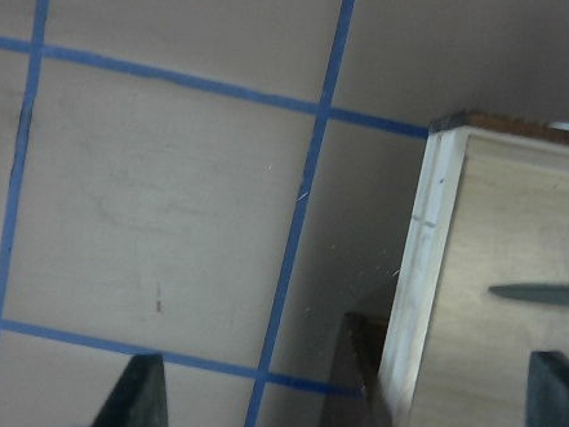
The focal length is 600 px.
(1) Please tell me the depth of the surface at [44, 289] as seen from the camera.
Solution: 531 mm
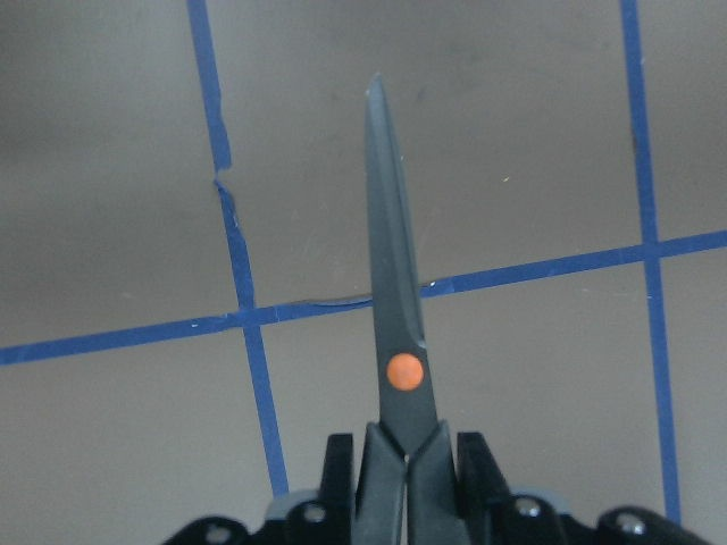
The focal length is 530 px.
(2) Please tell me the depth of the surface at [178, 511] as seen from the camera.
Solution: 311 mm
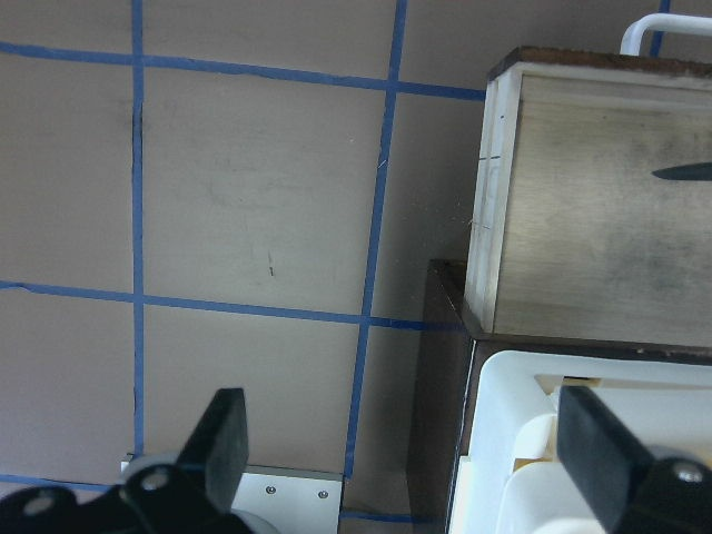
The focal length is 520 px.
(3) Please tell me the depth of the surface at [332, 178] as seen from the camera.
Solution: 513 mm
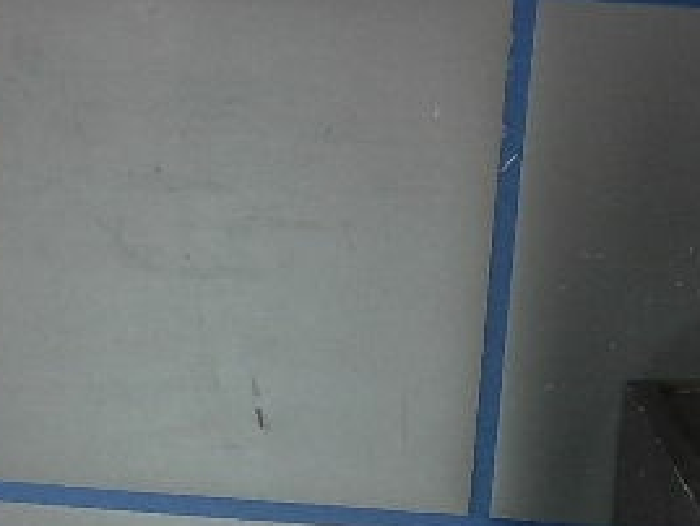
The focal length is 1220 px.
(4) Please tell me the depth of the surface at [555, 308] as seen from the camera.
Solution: 526 mm
